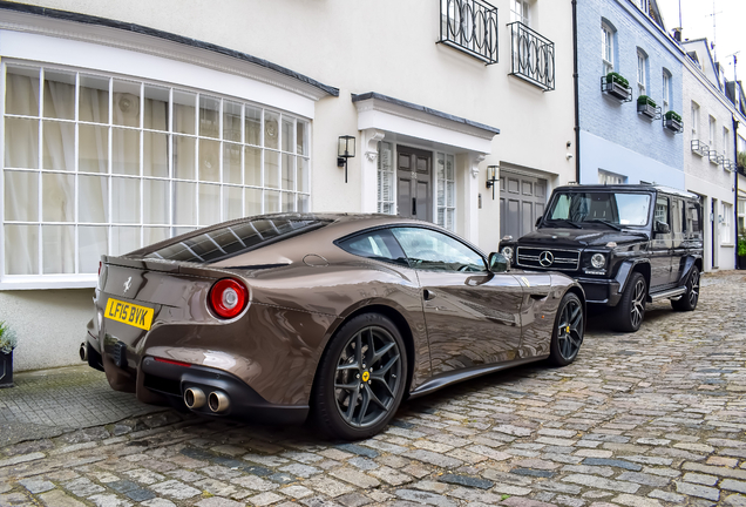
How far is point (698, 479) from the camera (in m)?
2.85
